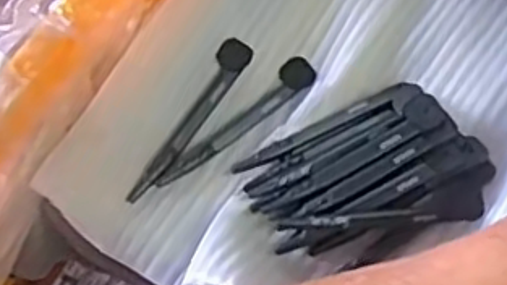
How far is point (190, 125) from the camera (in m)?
0.45
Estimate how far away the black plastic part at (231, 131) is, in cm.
45.6
